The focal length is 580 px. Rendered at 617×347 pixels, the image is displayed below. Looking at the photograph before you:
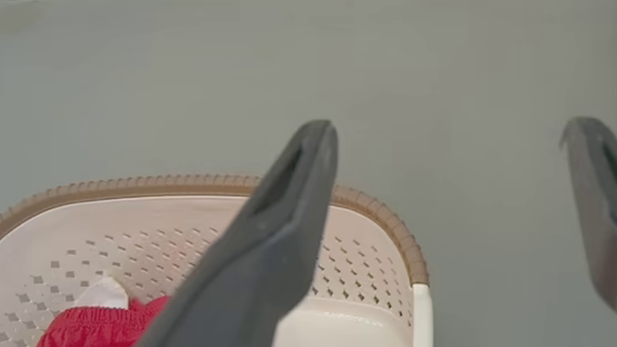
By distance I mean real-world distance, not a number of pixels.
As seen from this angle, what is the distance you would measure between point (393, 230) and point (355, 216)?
0.034m

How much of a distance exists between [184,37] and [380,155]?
279 millimetres

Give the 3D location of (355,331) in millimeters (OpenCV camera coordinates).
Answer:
(35, 110, 430)

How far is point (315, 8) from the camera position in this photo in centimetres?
62.0

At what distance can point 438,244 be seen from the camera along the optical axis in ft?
1.470

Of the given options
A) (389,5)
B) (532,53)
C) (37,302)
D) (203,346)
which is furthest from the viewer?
(389,5)

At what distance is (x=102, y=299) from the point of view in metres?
0.437

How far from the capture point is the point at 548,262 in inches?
16.34

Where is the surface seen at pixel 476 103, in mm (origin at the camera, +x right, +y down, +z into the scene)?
(149, -60, 502)

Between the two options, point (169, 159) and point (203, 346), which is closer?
point (203, 346)

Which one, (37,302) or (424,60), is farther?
(424,60)

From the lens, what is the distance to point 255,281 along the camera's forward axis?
0.085 m

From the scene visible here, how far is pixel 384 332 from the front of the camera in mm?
423

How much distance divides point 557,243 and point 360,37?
0.928ft

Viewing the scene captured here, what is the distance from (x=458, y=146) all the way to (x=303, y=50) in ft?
0.652

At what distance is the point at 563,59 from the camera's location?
0.496 m

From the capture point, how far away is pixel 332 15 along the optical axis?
60.7 cm

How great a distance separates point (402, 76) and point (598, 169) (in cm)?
46.8

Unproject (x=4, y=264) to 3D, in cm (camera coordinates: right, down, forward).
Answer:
(-18.6, 5.4, 41.5)

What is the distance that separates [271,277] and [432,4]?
539mm

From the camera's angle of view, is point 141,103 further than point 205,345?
Yes

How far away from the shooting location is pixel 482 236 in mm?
440

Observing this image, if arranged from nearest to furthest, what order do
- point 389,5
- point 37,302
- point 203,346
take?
point 203,346, point 37,302, point 389,5
